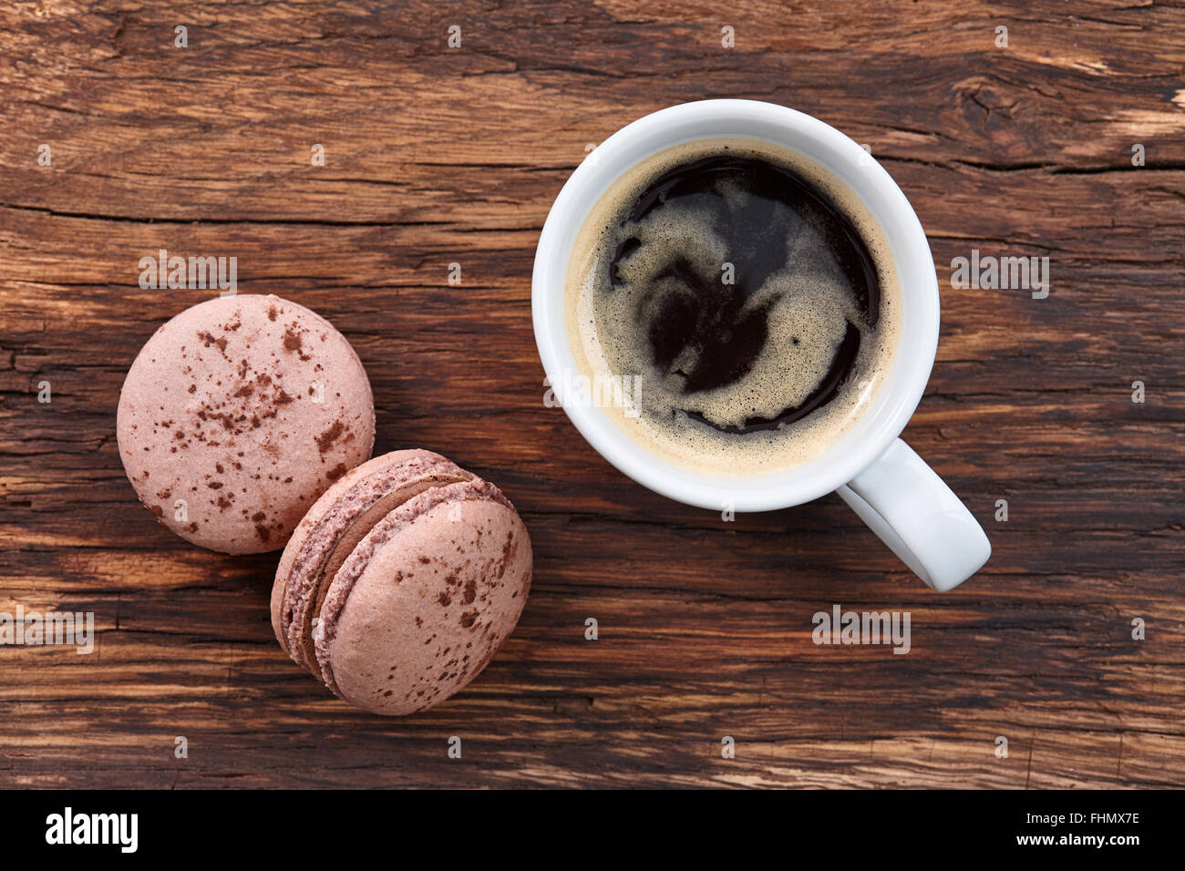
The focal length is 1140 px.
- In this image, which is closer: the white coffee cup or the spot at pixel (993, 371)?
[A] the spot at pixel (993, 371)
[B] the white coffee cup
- B
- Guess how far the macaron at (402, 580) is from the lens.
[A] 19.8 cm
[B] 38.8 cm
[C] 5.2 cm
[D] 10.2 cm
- A
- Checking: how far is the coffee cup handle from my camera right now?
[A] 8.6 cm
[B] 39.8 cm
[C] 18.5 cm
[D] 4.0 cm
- C
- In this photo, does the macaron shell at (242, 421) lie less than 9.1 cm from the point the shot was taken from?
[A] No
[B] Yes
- A
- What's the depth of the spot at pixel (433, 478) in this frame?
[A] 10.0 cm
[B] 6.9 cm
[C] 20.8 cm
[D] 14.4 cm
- C
